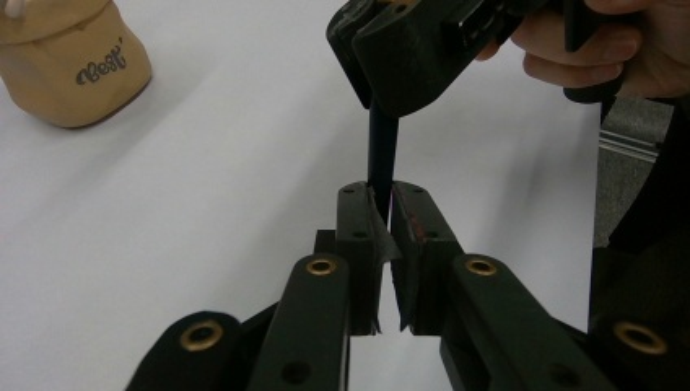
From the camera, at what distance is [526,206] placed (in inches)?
8.15

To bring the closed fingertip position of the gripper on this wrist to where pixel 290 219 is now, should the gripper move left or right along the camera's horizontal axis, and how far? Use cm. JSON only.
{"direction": "left", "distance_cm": 4.1}

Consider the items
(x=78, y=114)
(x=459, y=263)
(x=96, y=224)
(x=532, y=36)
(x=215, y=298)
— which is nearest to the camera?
(x=459, y=263)

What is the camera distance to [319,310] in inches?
2.42

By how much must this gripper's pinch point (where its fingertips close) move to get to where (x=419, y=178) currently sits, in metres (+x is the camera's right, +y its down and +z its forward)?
(0.036, -0.018, 0.104)

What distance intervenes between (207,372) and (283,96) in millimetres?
228

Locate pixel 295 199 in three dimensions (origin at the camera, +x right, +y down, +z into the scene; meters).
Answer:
(-0.029, 0.002, 0.208)

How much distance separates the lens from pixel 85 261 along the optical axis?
184 mm

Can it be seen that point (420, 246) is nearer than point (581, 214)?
Yes

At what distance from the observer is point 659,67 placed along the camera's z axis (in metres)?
0.159

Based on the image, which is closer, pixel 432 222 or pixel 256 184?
pixel 432 222

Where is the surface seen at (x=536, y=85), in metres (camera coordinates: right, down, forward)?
(0.146, -0.084, 0.268)

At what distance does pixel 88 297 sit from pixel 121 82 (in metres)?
0.141

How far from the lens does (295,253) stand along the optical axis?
18.8 cm

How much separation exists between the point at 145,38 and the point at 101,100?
9.7cm

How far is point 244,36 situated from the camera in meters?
0.297

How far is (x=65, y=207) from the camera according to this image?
0.202m

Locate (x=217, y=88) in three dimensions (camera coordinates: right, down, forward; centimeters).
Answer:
(-9.4, -7.9, 26.0)

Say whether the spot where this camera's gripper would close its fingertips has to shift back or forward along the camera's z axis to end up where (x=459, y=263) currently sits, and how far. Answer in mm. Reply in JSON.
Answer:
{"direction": "back", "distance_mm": 40}

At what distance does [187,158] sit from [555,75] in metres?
0.208

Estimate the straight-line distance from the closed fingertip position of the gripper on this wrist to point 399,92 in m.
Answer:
0.043

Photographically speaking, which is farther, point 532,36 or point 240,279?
point 240,279

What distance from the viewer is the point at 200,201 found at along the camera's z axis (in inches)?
8.10

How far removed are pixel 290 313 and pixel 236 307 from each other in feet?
0.409

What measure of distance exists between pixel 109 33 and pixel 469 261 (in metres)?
0.250

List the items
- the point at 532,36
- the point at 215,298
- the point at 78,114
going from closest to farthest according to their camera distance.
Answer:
1. the point at 532,36
2. the point at 215,298
3. the point at 78,114

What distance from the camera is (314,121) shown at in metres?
0.243
